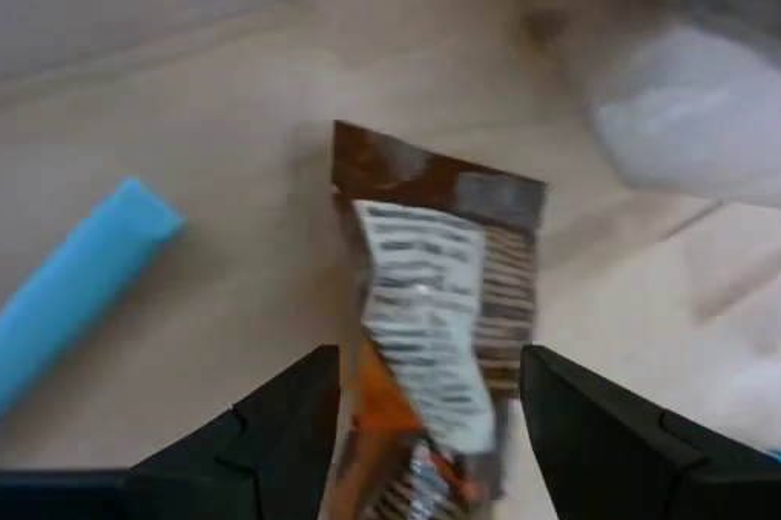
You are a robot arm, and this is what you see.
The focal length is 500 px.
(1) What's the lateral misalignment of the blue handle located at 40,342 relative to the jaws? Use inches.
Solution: left 3.2
